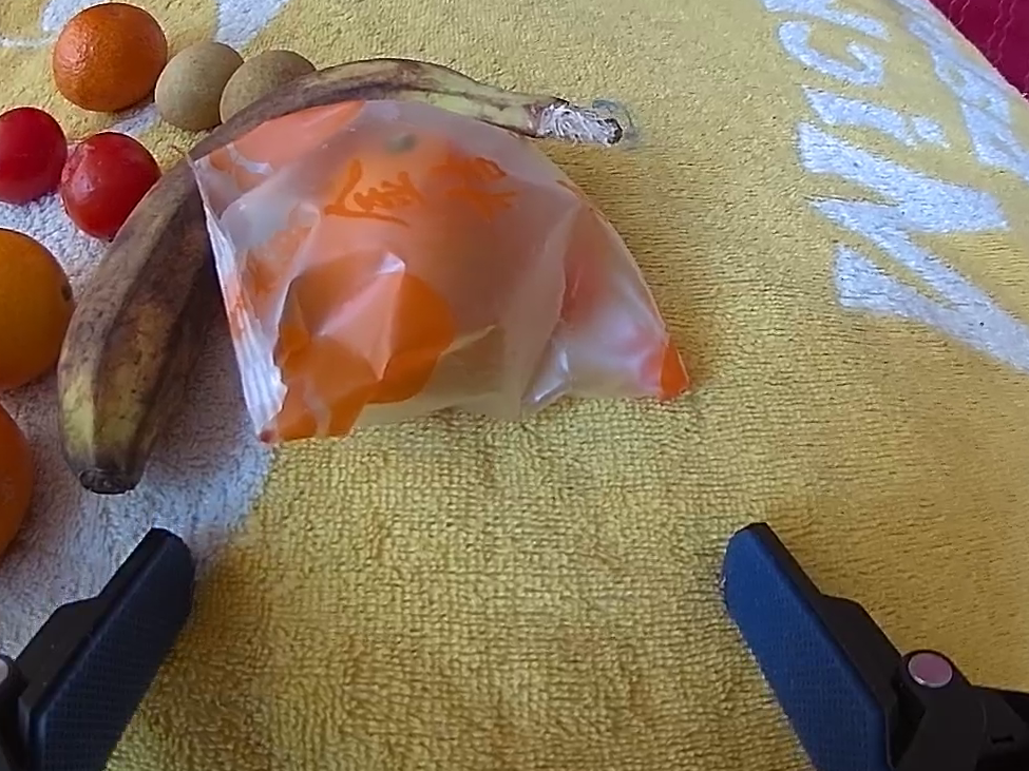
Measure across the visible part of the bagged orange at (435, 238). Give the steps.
True size ≈ 5.3 cm
Edge pixels: (419, 102), (457, 408)
Size in the image = √((457 − 419)² + (408 − 102)²) = 308 px
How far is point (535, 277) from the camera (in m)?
0.11
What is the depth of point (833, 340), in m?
0.13
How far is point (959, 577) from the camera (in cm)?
9.7
